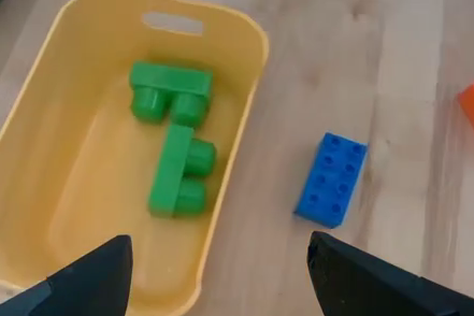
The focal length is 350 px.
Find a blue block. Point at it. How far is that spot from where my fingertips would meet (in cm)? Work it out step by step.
Where the fingertips would meet: pixel (220, 254), depth ≈ 11.0 cm
Blue block: pixel (330, 181), depth ≈ 25.5 cm
Forward = object depth - fingertip depth = 25.5 - 11.0 = 14.5 cm
Right of the fingertips ≈ 9.5 cm
Down from the fingertips ≈ -2.8 cm
Straight-line distance = √(forward² + right² + down²) = √(14.5² + 9.5² + (-2.8)²) = 17.6 cm
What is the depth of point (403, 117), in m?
0.284
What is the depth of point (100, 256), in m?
0.088
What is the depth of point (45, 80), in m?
0.237
